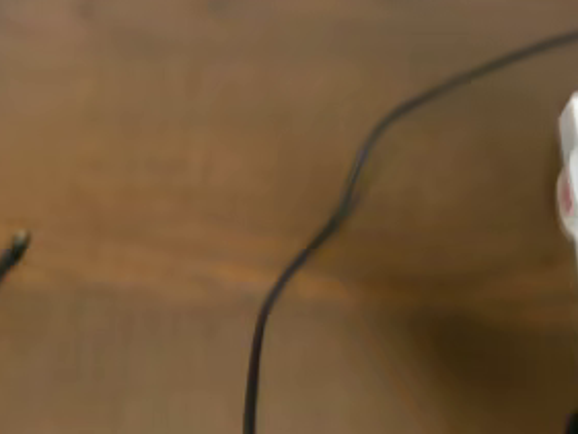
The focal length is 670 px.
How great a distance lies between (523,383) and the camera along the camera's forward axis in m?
0.371

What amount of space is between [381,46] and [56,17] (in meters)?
0.257

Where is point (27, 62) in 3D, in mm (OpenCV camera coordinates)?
(-204, -121, 506)

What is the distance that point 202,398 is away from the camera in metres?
0.371

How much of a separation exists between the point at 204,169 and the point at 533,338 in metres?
0.224

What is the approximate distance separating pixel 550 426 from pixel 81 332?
26.6 centimetres

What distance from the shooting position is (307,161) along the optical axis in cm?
44.8

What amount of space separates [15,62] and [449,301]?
0.366 meters

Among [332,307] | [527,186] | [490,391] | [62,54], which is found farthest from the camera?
[62,54]

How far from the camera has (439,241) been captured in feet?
1.363

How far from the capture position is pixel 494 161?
1.448 ft

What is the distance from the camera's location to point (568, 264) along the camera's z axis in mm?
405

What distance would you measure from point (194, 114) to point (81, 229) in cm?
11.5

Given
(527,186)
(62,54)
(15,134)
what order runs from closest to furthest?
1. (527,186)
2. (15,134)
3. (62,54)

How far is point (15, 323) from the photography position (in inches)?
15.64

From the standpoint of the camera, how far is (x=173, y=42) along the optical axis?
1.664 feet

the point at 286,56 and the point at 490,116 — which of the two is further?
the point at 286,56

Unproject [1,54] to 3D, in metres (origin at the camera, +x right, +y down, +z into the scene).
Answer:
(-0.229, -0.130, 0.512)

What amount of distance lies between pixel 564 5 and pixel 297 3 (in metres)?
0.187

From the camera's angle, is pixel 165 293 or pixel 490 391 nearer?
pixel 490 391

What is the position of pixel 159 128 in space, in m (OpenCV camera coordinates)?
(-0.092, -0.062, 0.468)

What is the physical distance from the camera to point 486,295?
397 mm

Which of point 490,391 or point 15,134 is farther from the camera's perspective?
point 15,134
